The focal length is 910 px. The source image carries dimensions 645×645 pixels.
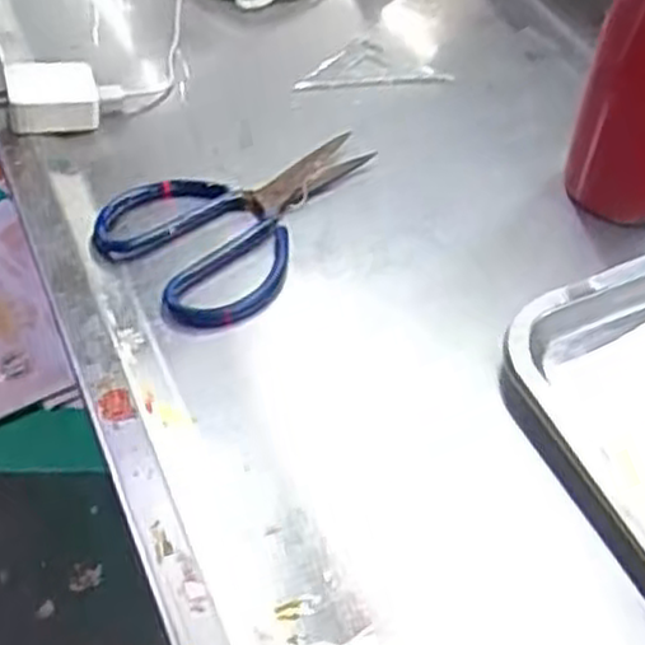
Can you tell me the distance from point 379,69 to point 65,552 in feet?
2.531

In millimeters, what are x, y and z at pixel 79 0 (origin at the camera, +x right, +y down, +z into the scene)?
(-196, -260, 739)

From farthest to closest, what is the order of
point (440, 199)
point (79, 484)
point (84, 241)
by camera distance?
point (79, 484) → point (440, 199) → point (84, 241)

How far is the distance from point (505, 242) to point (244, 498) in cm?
25.1

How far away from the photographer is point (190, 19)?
2.375ft

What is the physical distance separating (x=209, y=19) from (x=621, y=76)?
349 mm

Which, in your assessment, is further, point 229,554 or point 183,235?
point 183,235

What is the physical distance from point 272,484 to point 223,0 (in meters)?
0.441

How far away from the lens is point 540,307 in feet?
1.585

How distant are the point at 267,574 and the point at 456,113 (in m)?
0.374

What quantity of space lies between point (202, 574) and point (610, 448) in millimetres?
219

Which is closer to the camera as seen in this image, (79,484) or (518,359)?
(518,359)

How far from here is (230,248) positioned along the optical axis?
21.00 inches

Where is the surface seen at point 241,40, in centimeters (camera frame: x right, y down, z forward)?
(-6.7, -23.2, 75.1)

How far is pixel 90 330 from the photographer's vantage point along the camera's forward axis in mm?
484

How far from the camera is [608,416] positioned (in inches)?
18.80

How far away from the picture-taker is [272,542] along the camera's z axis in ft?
1.369

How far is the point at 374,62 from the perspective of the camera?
0.672m

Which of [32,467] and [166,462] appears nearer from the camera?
[166,462]

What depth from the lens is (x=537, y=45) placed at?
715 millimetres

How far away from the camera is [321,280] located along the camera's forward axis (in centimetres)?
52.4

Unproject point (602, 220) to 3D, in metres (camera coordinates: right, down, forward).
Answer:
(0.181, -0.066, 0.592)

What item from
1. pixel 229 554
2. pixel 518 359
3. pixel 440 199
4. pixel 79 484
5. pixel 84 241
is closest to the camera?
pixel 229 554
